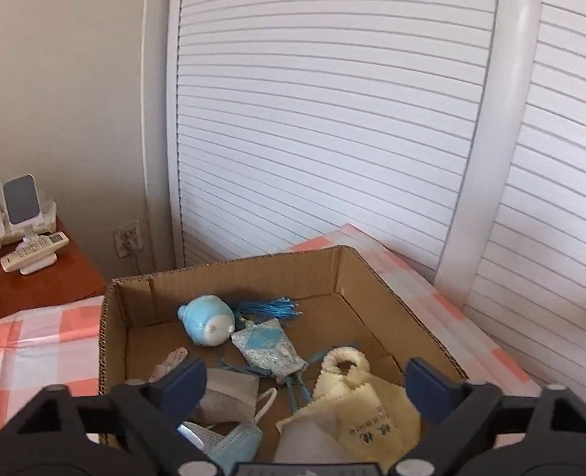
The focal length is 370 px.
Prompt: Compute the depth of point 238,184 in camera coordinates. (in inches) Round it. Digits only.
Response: 31

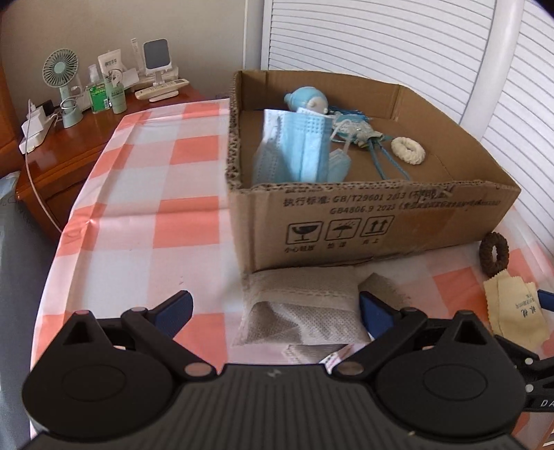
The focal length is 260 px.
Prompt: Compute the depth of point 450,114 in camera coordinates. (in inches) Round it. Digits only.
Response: 15

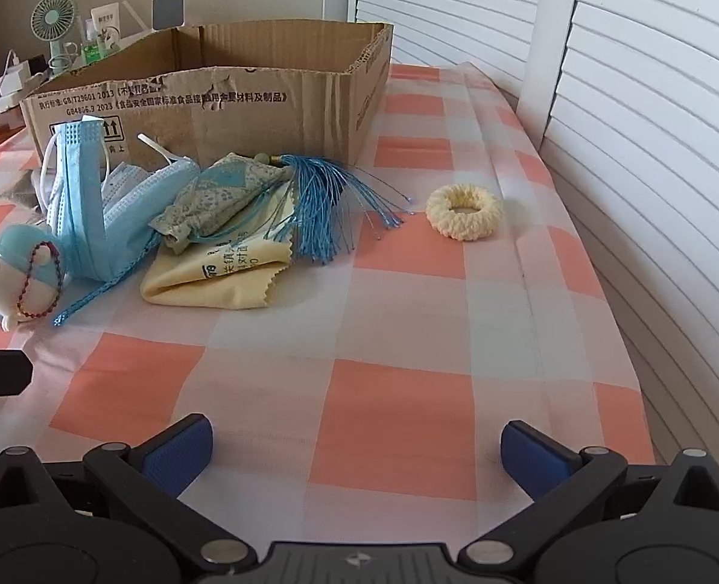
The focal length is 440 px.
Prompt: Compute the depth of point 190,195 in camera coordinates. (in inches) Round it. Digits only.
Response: 9

